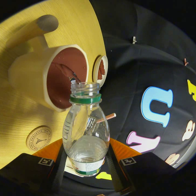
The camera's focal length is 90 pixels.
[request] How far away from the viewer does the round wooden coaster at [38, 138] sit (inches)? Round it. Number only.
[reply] 7
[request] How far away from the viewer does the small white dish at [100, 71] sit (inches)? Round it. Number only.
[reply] 19
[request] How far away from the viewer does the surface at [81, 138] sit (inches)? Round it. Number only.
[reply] 3
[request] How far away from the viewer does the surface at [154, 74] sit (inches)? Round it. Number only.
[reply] 26
